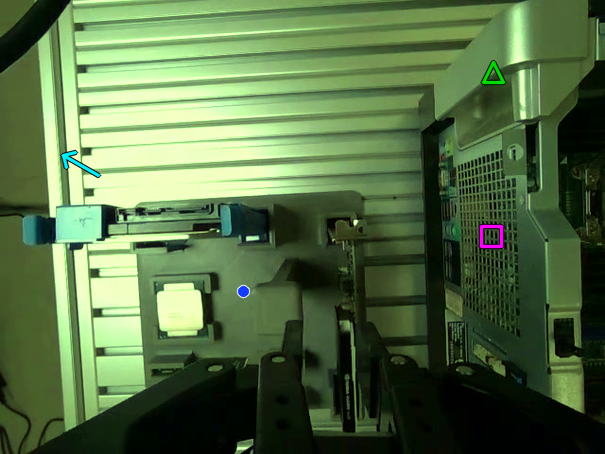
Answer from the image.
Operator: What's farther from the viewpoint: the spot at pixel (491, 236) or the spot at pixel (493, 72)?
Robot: spot at pixel (491, 236)
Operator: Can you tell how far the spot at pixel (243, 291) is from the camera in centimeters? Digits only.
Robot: 35.8
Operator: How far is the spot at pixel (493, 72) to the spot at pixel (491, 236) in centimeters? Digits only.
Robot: 10.3
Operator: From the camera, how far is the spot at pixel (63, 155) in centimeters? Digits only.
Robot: 36.8
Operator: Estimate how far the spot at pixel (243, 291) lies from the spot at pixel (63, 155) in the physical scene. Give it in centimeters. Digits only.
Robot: 22.6
